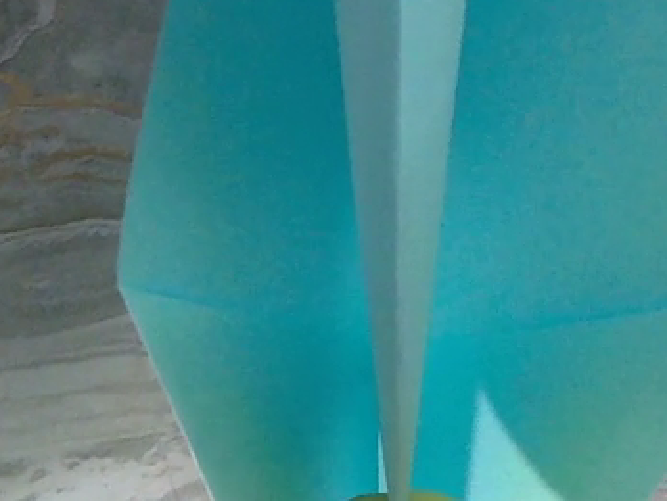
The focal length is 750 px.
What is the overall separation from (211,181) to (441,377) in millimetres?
36

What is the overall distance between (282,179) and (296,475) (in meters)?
0.038

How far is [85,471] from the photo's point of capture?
0.124 metres

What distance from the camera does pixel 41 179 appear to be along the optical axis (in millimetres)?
118

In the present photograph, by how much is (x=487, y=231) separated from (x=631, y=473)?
37 millimetres

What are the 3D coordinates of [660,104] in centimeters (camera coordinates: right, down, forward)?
(3.6, -1.6, 8.1)

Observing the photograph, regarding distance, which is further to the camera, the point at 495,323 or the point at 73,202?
the point at 73,202

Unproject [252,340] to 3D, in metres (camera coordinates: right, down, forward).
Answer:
(-0.010, 0.011, 0.091)

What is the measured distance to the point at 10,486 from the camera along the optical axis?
121 mm

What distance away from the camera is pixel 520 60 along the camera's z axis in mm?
82

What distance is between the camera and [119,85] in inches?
4.74

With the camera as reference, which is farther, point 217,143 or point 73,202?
point 73,202

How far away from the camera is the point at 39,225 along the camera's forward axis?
11.9 cm

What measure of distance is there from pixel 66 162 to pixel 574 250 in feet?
0.258

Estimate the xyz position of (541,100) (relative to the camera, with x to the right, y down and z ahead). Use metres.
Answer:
(0.023, -0.016, 0.082)

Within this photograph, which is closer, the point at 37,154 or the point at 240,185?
the point at 240,185

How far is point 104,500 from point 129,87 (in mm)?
67

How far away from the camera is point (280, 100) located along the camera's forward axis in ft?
0.290

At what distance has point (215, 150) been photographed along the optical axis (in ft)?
0.297

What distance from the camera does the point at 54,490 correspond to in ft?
0.404

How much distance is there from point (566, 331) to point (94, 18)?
85mm
